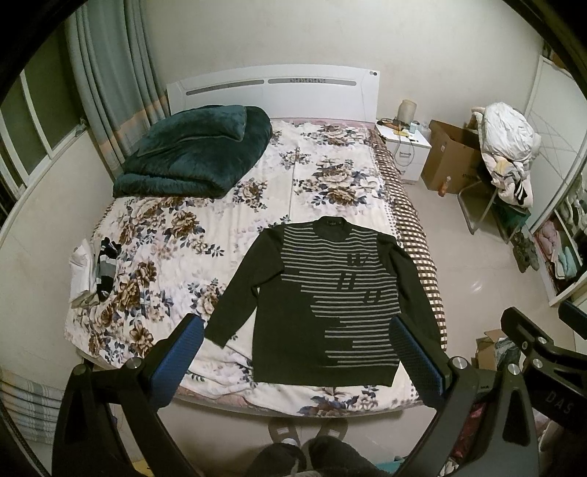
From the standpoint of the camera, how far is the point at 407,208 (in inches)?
29.61

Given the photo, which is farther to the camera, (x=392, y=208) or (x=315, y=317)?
(x=392, y=208)

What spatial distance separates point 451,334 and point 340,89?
1724mm

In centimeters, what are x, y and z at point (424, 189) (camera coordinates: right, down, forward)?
(108.2, -47.5, 155.7)

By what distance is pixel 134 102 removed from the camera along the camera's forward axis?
1.129 m

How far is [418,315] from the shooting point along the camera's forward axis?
1.526ft

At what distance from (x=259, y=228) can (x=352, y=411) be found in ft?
2.299

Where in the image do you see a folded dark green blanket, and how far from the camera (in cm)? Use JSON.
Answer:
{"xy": [198, 154], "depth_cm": 95.4}

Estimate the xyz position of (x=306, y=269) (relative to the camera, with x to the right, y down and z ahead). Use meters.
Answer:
(0.039, 0.057, 0.587)

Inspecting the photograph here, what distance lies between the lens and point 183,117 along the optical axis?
1022 millimetres

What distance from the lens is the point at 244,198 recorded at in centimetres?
96.8

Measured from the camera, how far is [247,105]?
1429 millimetres

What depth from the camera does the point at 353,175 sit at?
3.376 ft

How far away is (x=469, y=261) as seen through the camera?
1.186 meters

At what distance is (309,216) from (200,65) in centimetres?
149.4

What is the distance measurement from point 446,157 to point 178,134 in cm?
181.1

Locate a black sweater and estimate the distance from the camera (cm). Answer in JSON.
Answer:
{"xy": [330, 294], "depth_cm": 53.3}

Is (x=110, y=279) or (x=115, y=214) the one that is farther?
(x=115, y=214)

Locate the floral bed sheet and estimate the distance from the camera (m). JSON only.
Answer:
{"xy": [183, 235], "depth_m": 0.859}
